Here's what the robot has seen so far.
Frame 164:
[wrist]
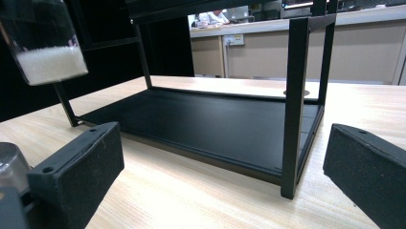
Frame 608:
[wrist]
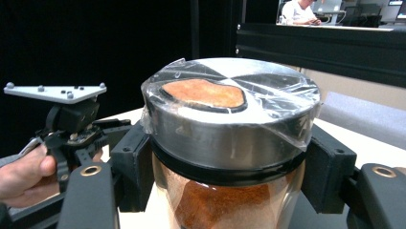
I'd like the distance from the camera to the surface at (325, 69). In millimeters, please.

351 mm.

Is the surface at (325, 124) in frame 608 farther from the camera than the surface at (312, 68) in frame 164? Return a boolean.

False

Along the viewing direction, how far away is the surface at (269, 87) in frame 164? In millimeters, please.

512 mm.

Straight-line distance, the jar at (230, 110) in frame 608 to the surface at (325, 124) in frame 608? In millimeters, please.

583 mm.

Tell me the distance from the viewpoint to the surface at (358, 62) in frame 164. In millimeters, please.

1351 mm.

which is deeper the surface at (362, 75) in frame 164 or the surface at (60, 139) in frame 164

The surface at (362, 75) in frame 164.

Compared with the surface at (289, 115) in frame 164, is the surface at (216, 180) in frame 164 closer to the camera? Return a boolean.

False

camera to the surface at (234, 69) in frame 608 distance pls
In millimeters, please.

90 mm.

